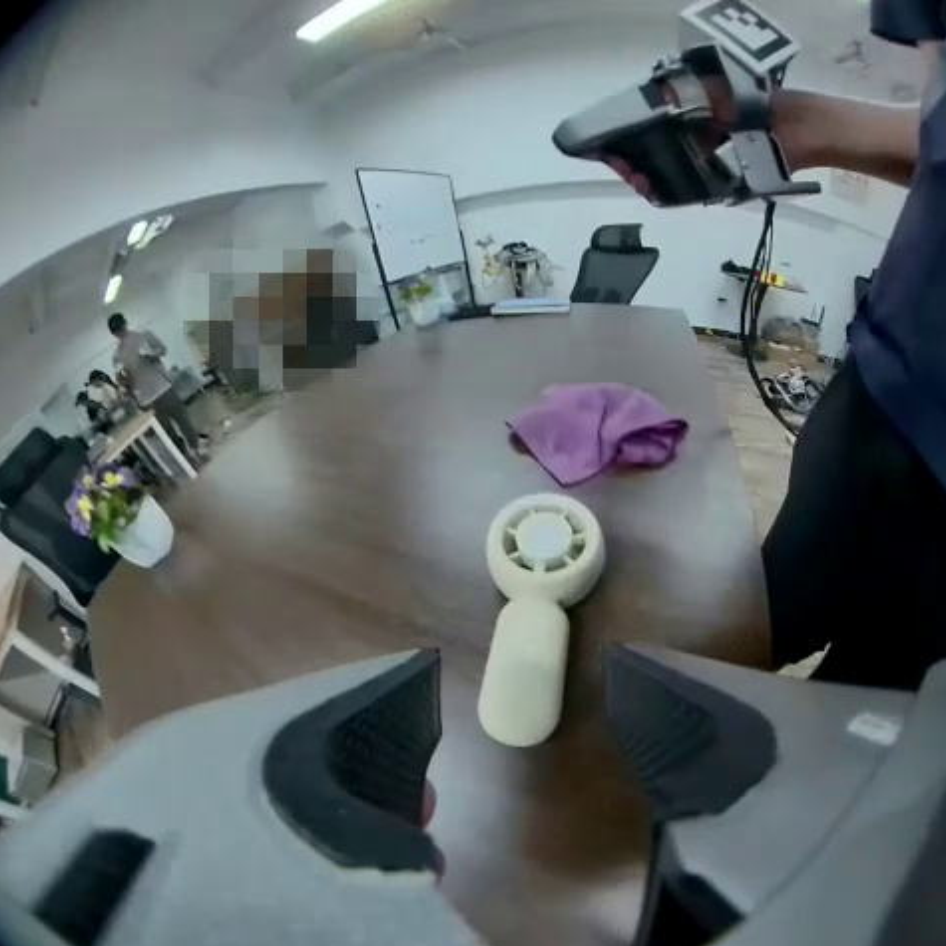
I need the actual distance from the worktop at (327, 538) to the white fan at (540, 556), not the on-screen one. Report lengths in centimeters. 21.0
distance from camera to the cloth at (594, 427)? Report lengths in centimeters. 27.7
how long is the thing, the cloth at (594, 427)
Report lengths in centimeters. 14.9
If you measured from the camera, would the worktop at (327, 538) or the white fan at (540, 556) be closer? white fan
